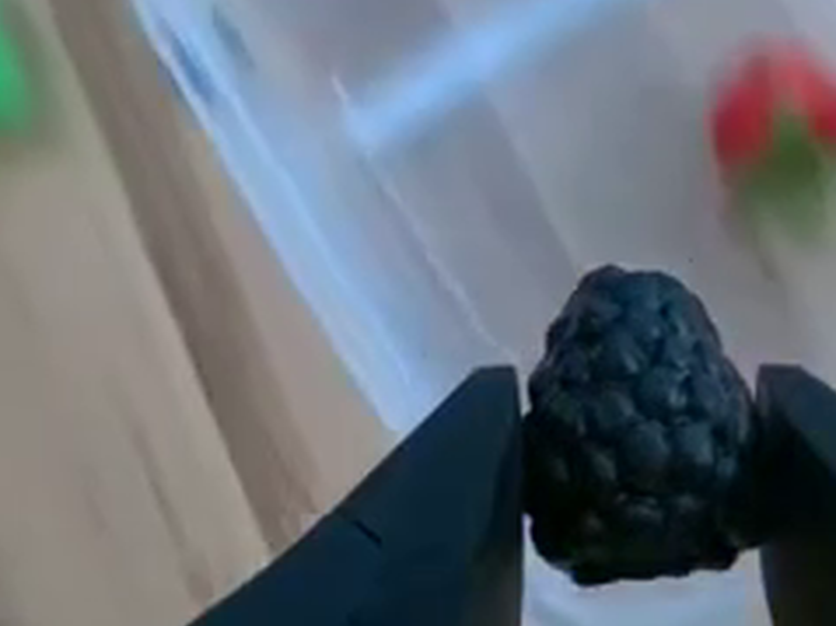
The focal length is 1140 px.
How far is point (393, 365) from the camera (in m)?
0.259
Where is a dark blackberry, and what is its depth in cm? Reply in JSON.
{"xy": [641, 442], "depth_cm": 9.3}
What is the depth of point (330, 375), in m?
0.259
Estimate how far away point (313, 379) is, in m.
0.259
